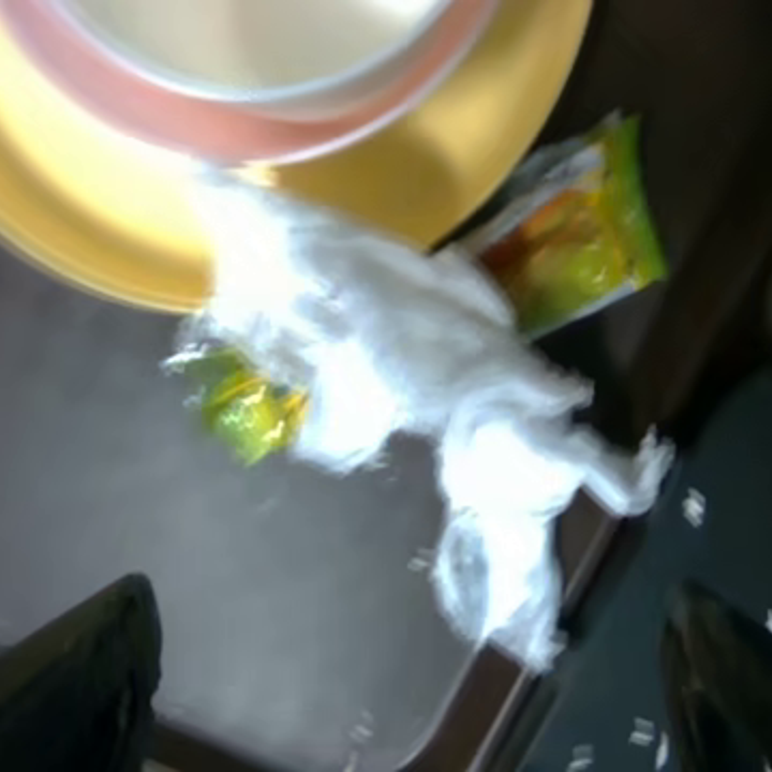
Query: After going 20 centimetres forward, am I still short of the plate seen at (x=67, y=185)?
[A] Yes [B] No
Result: B
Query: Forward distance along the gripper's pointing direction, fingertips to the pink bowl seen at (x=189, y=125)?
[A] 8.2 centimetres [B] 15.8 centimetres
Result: A
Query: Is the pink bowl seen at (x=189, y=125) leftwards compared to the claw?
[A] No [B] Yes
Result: B
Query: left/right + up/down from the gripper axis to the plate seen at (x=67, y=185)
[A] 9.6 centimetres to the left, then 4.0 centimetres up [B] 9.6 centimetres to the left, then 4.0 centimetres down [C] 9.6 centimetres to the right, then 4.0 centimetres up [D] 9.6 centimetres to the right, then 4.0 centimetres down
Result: A
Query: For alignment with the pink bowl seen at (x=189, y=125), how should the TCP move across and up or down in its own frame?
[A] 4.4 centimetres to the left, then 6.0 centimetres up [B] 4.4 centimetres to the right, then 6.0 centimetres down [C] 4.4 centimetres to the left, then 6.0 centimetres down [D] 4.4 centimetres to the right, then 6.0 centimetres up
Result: A
